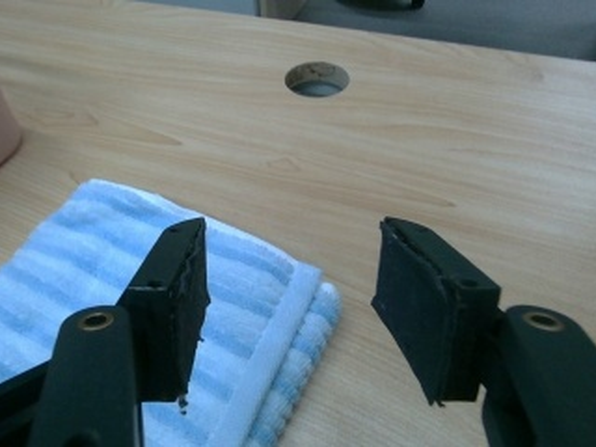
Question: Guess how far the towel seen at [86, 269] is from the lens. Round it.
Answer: It's about 18 centimeters away.

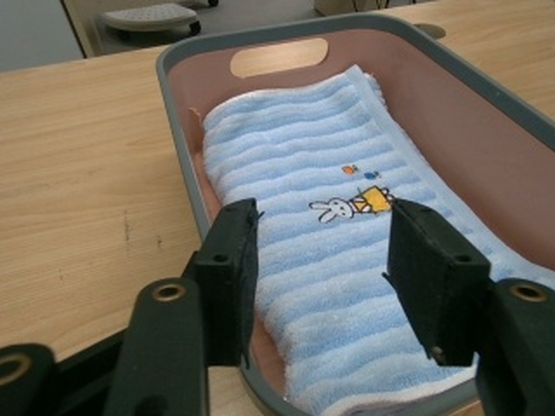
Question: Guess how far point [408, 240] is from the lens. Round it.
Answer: It's about 9 centimeters away.

